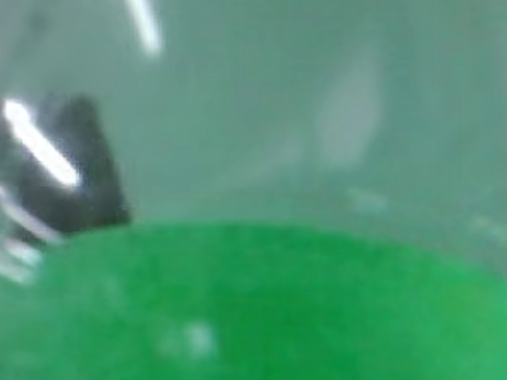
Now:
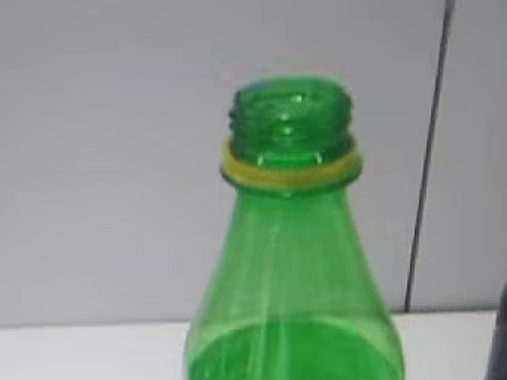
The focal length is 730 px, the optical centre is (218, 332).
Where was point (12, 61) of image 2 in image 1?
out of view
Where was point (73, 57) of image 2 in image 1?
out of view
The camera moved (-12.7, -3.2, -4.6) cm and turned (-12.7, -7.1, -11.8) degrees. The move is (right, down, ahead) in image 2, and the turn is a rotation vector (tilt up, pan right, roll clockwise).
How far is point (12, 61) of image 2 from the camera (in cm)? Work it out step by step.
In image 1: out of view, so can't triangulate
Depth by eye ~ 42.3 cm
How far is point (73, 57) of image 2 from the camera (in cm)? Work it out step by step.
In image 1: out of view, so can't triangulate
Depth by eye ~ 42.2 cm
